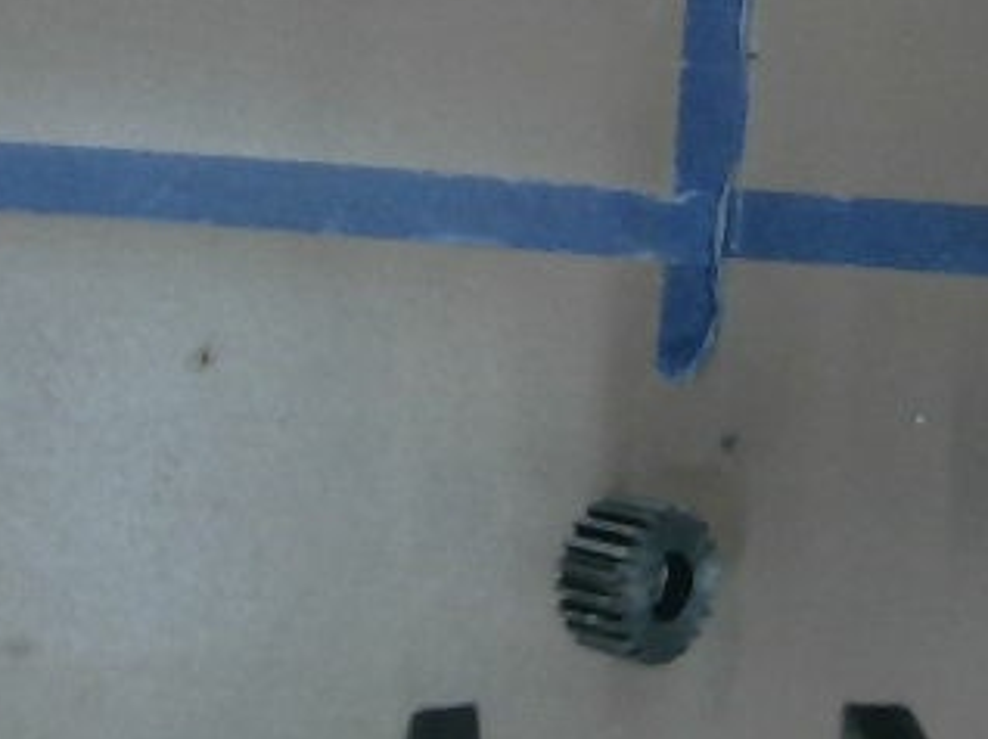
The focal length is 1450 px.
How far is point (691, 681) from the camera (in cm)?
21.3
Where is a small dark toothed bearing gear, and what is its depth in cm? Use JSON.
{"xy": [641, 566], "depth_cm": 20.0}
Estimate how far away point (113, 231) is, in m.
0.208
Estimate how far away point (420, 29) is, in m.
0.204
